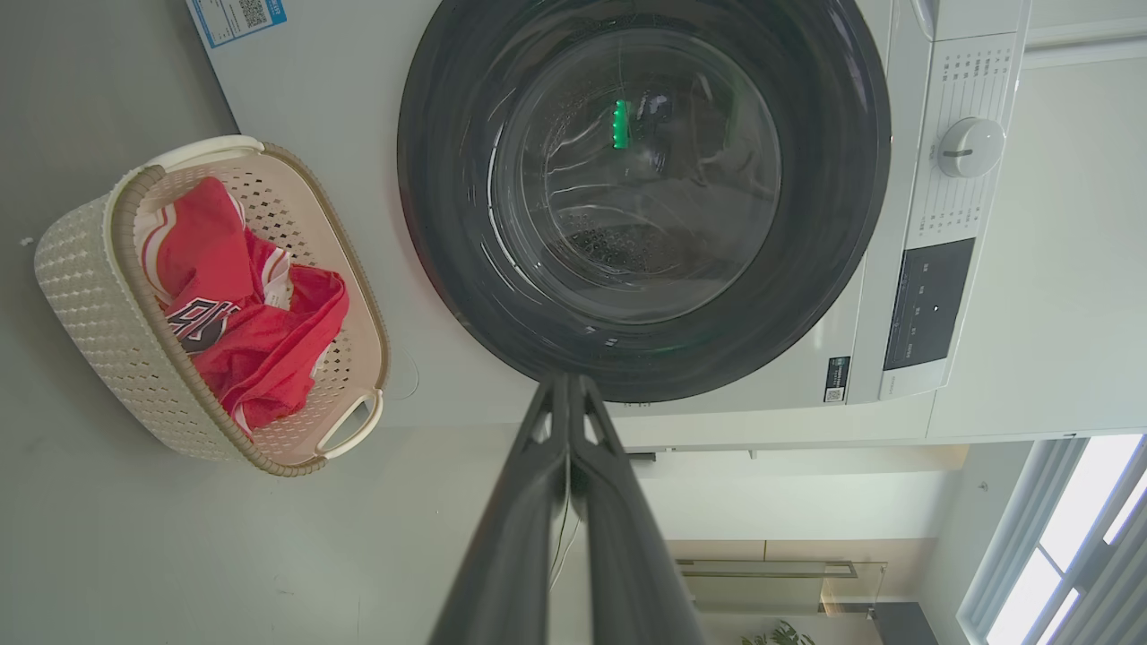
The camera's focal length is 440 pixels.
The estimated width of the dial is 59 mm.
